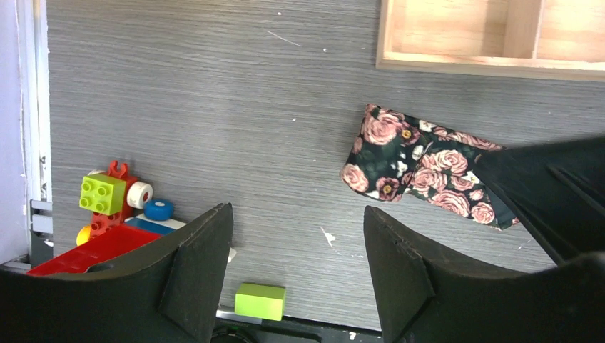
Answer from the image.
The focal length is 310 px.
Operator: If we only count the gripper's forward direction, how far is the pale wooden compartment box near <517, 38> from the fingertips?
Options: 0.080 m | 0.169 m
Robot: 0.169 m
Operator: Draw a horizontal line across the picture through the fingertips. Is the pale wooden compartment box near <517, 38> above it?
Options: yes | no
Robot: yes
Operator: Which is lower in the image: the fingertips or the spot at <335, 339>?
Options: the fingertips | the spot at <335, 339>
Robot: the spot at <335, 339>
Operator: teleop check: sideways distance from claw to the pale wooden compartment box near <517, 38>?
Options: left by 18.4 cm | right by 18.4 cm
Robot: right by 18.4 cm
